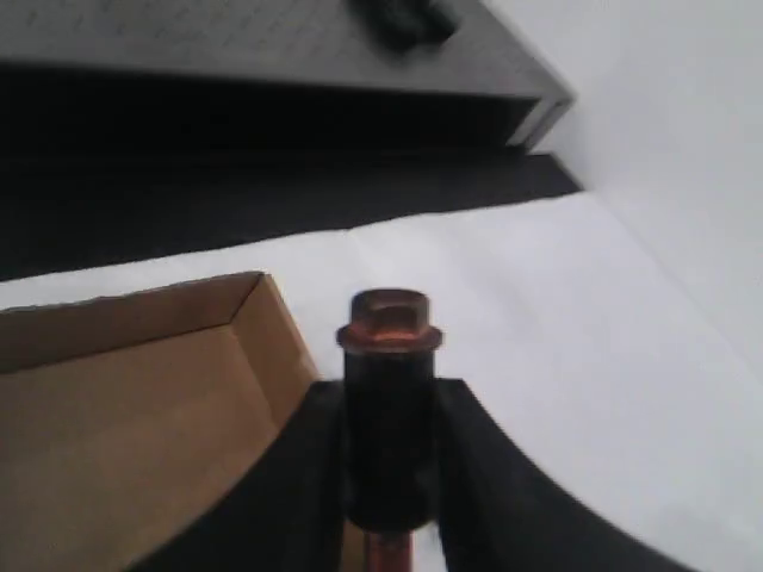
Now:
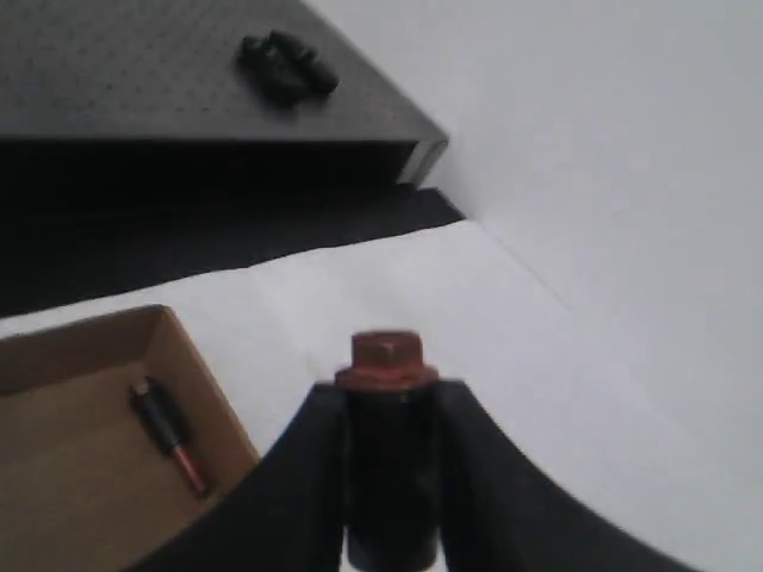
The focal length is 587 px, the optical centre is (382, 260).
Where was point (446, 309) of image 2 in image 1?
[557, 293]
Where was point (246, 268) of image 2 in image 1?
[346, 230]
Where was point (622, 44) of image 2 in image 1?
out of view
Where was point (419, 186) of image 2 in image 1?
[531, 150]
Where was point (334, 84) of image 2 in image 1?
[452, 28]
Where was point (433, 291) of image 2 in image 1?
[543, 271]
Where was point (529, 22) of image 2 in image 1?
out of view
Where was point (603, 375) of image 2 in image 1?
[731, 386]
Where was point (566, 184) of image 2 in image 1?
[714, 161]
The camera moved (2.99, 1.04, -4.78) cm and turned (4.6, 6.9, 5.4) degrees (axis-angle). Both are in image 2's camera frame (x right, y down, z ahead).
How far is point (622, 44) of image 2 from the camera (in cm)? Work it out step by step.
Same point in image 1: out of view, so can't triangulate
Estimated depth ≈ 55.7 cm
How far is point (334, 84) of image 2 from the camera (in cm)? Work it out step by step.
Same point in image 1: (452, 28)
Lens distortion: small
Corrected for the turn = (452, 28) rotated by (-4.6, -6.9, -5.4) degrees = (361, 80)
Shift in x = 361 − 334 = 27 px
Pixels from centre = 361 − 382 = -21 px
Depth = (focal length × move right − pixels from centre × move ahead) / shift = (587 × 2.99 − (-21) × (-4.78)) / 27 = (1755.13 − 100.38) / 27 = 1654.75 / 27 = 61.3 cm
